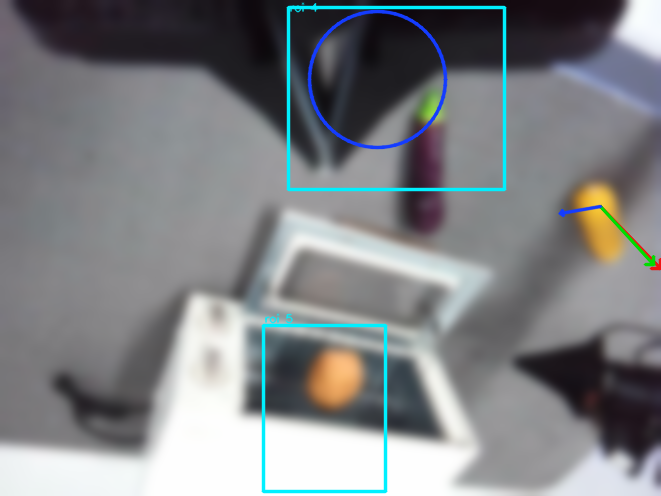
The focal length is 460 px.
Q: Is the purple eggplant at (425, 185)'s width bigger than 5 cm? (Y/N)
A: N.
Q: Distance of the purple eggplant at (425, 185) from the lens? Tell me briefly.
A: It's 53.8 cm away.
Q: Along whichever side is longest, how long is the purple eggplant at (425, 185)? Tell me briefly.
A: About 16.2 cm.
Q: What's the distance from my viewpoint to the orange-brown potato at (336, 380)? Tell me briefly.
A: The orange-brown potato at (336, 380) sits about 55.6 cm away.
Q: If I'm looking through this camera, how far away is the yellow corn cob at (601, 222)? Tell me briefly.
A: Depth: 59.5 cm.
